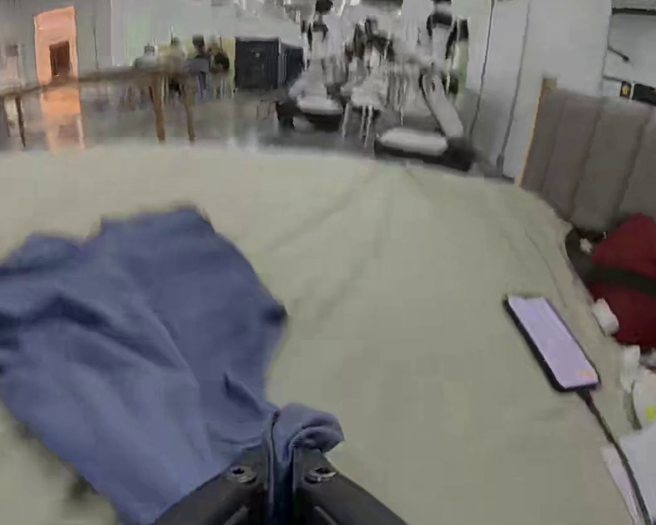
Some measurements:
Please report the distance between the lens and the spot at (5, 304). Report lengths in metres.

0.257

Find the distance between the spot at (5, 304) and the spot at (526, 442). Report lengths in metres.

0.515

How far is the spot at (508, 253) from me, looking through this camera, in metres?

0.592

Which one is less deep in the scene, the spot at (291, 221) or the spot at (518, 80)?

spot at (291, 221)

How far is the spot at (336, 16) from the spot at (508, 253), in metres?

3.767

